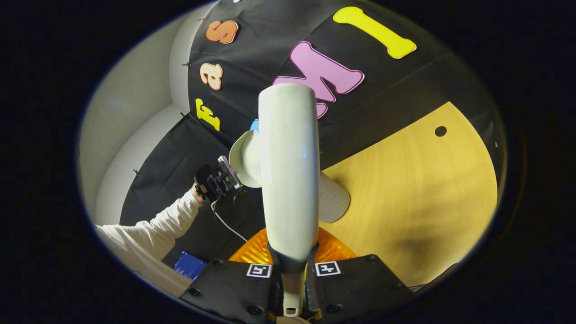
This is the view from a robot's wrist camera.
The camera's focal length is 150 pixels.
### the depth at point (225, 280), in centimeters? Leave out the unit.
5.2

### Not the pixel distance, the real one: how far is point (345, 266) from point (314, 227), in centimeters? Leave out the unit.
3.7

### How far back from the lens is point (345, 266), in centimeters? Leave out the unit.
6.2

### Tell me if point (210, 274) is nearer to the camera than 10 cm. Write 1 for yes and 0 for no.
1

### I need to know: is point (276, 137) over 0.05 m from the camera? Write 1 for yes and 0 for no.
1

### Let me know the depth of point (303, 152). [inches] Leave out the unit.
3.2

